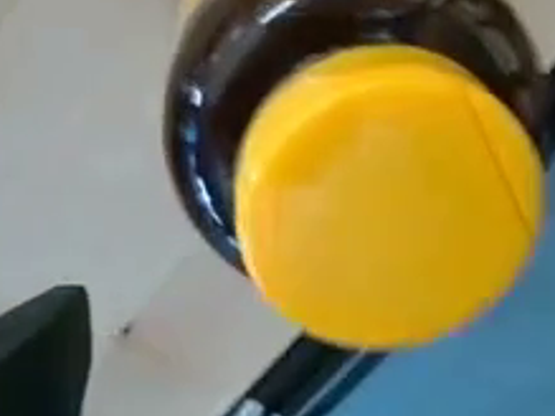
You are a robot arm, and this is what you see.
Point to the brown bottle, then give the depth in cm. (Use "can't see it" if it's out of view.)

234,107, 14.0 centimeters

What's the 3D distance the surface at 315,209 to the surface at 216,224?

3.4 centimeters.

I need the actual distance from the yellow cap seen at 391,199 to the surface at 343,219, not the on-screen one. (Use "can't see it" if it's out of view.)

0.8 centimeters.

